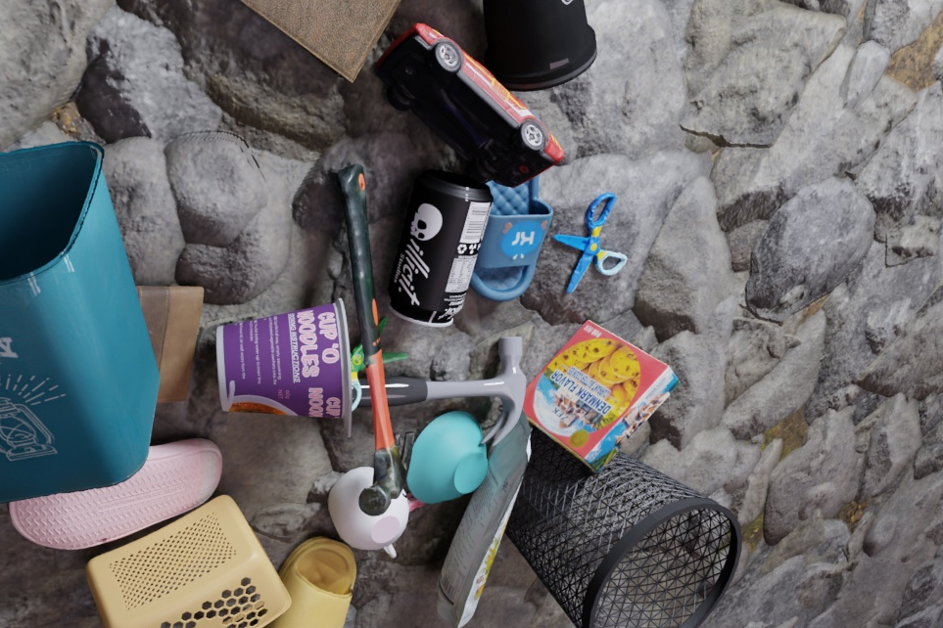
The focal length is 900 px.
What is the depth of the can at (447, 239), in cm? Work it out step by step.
Edge pixels: (458, 173), (419, 324)
Real size ≈ 15.9 cm
Size in the image = √((458 − 419)² + (324 − 173)²) = 156 px
Depth = focal length × real size / size in the image = 900 × 15.9 / 156 = 91.7 cm
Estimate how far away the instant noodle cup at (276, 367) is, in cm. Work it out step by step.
Edge pixels: (344, 305), (344, 427)
Real size ≈ 11.8 cm
Size in the image = 427 − 305 = 122 px
Depth = focal length × real size / size in the image = 900 × 11.8 / 122 = 87.0 cm
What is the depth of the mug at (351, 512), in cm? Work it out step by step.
Edge pixels: (369, 466), (369, 550)
Real size ≈ 9.8 cm
Size in the image = 550 − 466 = 84 px
Depth = focal length × real size / size in the image = 900 × 9.8 / 84 = 105.0 cm
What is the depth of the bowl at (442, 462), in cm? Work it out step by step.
Edge pixels: (447, 412), (447, 500)
Real size ≈ 10.6 cm
Size in the image = 500 − 412 = 88 px
Depth = focal length × real size / size in the image = 900 × 10.6 / 88 = 108.4 cm
